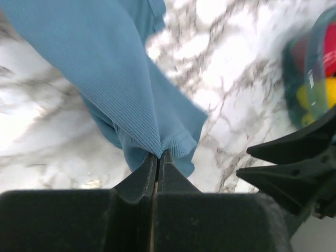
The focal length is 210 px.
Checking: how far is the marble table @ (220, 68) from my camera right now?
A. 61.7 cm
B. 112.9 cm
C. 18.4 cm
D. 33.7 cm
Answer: D
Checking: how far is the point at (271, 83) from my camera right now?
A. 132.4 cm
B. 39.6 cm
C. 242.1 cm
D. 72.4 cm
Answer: B
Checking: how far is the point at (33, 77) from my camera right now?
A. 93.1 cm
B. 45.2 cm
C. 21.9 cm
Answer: C
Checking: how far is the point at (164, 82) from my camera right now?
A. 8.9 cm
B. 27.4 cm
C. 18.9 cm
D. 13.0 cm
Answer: B
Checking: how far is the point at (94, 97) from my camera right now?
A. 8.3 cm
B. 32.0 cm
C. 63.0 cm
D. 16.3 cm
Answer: D
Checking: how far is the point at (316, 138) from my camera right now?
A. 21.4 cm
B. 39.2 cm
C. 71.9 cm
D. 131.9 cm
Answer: A
